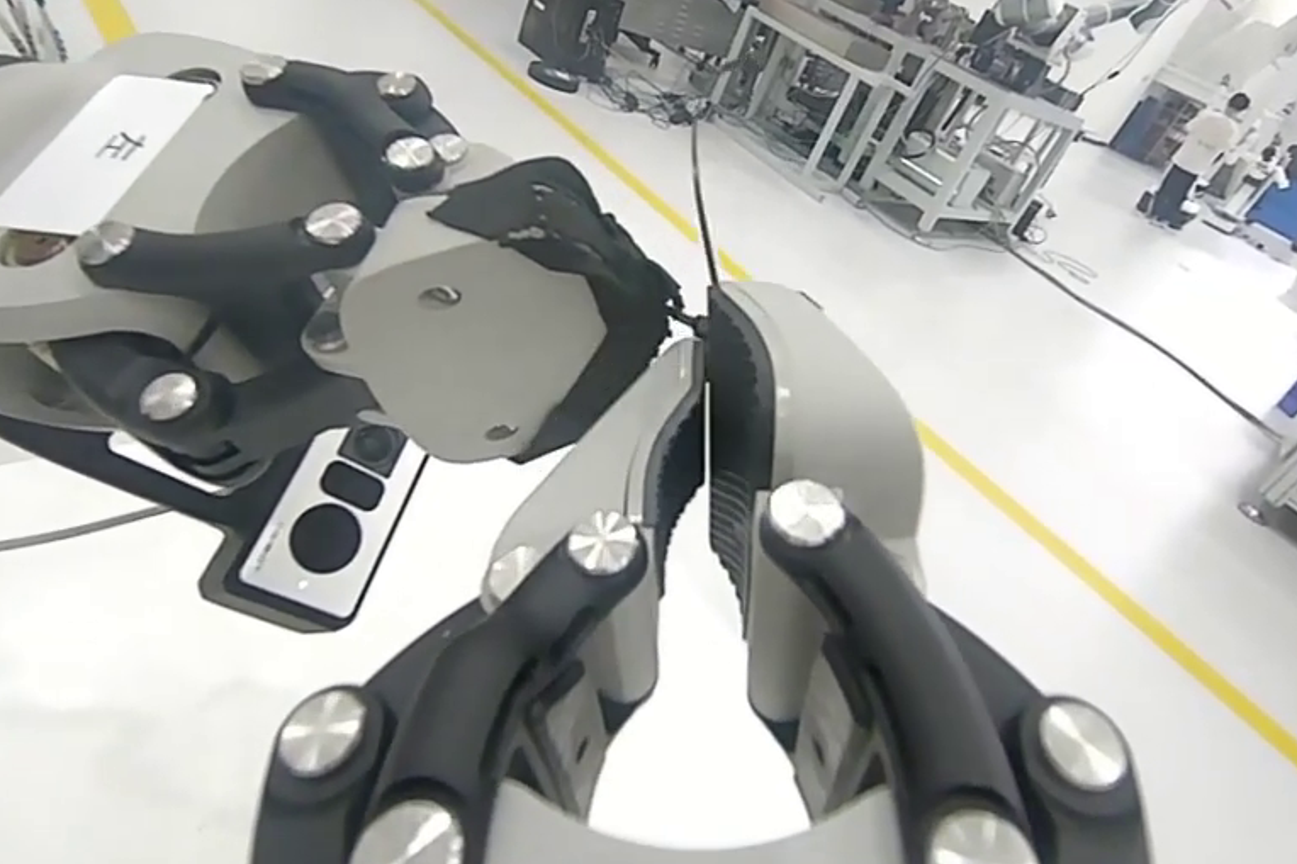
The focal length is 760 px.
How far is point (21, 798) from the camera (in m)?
0.27
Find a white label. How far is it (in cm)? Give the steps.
Position in the image: (90, 151)
Edge pixels: (27, 232), (171, 80)
Size in pixels = √((171 − 27)² + (232 − 80)²) = 209 px
Real size ≈ 3.8 cm
Depth = focal length × real size ÷ size in pixels = 760 × 3.8 ÷ 209 = 13.8 cm
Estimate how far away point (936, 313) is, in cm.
315.6
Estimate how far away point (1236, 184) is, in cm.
586.0
